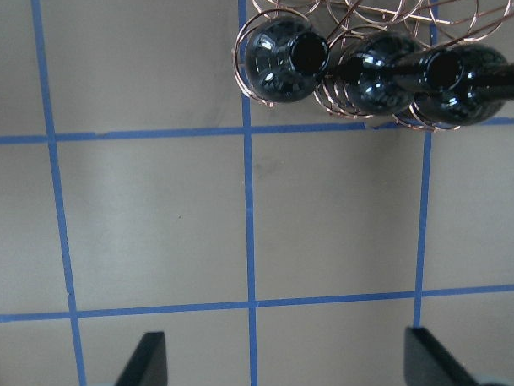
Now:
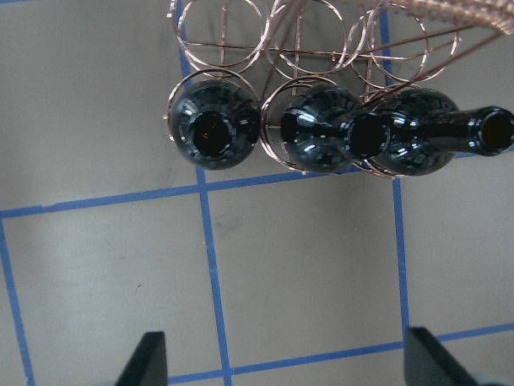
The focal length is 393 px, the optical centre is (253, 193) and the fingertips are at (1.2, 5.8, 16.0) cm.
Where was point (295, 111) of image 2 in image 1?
[360, 55]
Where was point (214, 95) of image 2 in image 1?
[289, 29]
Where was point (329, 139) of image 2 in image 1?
[395, 79]
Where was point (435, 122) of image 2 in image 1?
[490, 74]
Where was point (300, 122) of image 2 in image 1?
[365, 64]
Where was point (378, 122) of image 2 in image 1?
[454, 57]
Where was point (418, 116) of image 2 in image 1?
[473, 69]
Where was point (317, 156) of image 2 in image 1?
[377, 97]
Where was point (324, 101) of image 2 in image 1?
[389, 46]
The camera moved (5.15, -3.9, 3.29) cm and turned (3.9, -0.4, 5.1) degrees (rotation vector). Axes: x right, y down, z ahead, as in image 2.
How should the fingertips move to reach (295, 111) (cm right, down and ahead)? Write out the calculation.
Same point in image 1: (360, 55)
Lens distortion: small
With the camera's turn undone = (360, 55) rotated by (-3.9, 0.4, -5.1) degrees = (349, 75)
Shift in x = 349 - 295 = 54 px
Pixels from centre = 349 - 253 = 96 px
Depth = (focal length * move right - pixels from centre * move ahead) / shift = (393 * 5.15 - 96 * 3.29) / 54 = (2023.95 - 315.84) / 54 = 1708.11 / 54 = 31.6 cm
Right of the camera = (x - centre x) * depth / focal length = (295 - 253) * 31.6 / 393 = 3.4 cm
Down from the camera = (y - centre y) * depth / focal length = (111 - 193) * 31.6 / 393 = -6.6 cm
From the fingertips = (right, down, depth) - fingertips = (3.4, -6.6, 31.6) - (1.2, 5.8, 16.0) = (2.2, -12.4, 15.6) cm
Between the fingers? no
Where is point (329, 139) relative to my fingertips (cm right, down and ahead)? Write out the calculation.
Same point in image 1: (395, 79)
Lens distortion: small
With the camera's turn undone = (395, 79) rotated by (-3.9, 0.4, -5.1) degrees = (386, 95)
Shift in x = 386 - 329 = 57 px
Pixels from centre = 386 - 253 = 133 px
Depth = (focal length * move right - pixels from centre * move ahead) / shift = (393 * 5.15 - 133 * 3.29) / 57 = (2023.95 - 437.57) / 57 = 1586.38 / 57 = 27.8 cm
Right of the camera = (x - centre x) * depth / focal length = (329 - 253) * 27.8 / 393 = 5.4 cm
Down from the camera = (y - centre y) * depth / focal length = (139 - 193) * 27.8 / 393 = -3.8 cm
From the fingertips = (right, down, depth) - fingertips = (5.4, -3.8, 27.8) - (1.2, 5.8, 16.0) = (4.2, -9.6, 11.8) cm
Between the fingers? no
